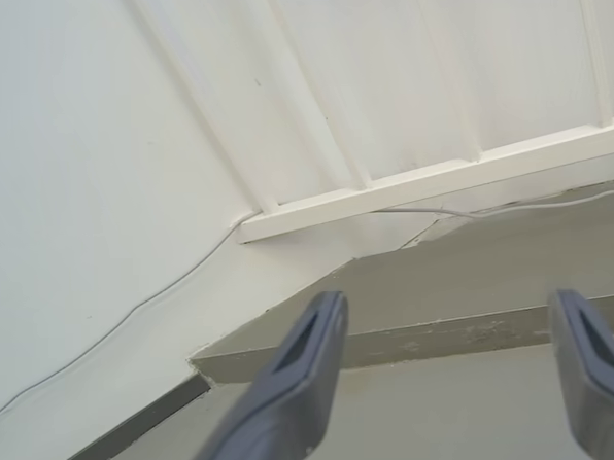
the point at <185, 152> observed depth - 36.6 inches.
line length the point at <185, 152> to the point at <339, 5> - 14.5 inches.
point-to-point distance the point at <139, 289>–the point at <44, 307> - 5.5 inches.
range to the point at <157, 397> - 40.3 inches.
